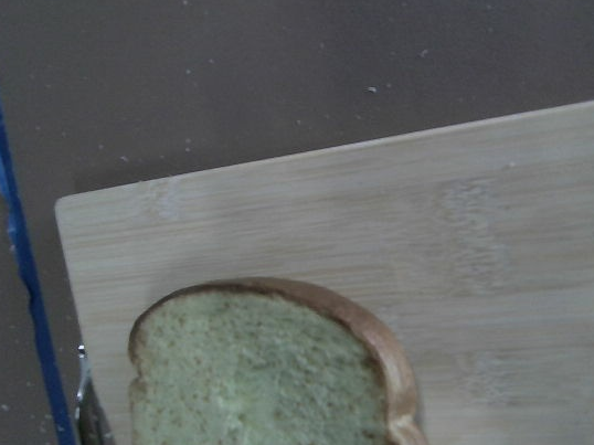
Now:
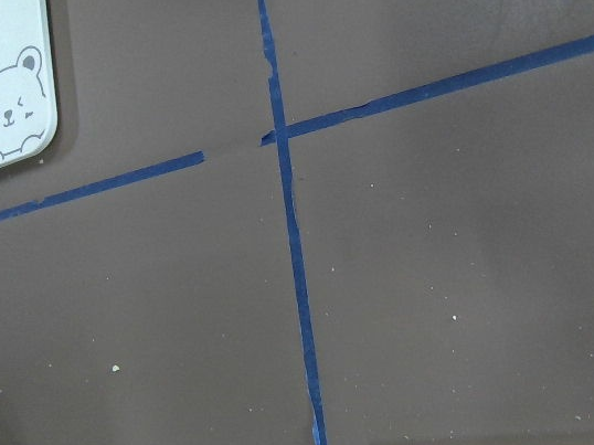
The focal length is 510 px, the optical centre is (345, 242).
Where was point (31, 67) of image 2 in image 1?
out of view
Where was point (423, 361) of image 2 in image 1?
[143, 29]
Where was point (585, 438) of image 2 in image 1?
[381, 123]
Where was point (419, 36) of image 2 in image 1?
out of view
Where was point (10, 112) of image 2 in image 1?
out of view
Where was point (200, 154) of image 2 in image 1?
out of view
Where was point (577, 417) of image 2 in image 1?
[370, 90]
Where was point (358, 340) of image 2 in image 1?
[47, 8]
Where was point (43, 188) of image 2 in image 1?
out of view
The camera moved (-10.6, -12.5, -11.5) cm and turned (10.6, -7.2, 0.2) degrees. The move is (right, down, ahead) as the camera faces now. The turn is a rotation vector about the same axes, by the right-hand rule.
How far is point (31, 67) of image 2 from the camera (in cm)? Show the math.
Same point in image 1: out of view, so can't triangulate
Estimated depth ≈ 49.1 cm
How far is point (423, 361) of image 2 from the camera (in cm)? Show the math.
Same point in image 1: (143, 29)
Lens distortion: small
Without the rotation = (143, 29) rotated by (-10.6, 7.2, -0.2) degrees = (222, 139)
Parallax in y = 139 - 361 = -222 px
Pixels from centre = 139 - 242 = -103 px
Depth = (focal length × move down - pixels from centre × move ahead) / parallax = (510 × (-12.5) - (-103) × (-11.5)) / (-222) = (-6375 - 1184.5) / (-222) = -7559.5 / (-222) = 34.1 cm
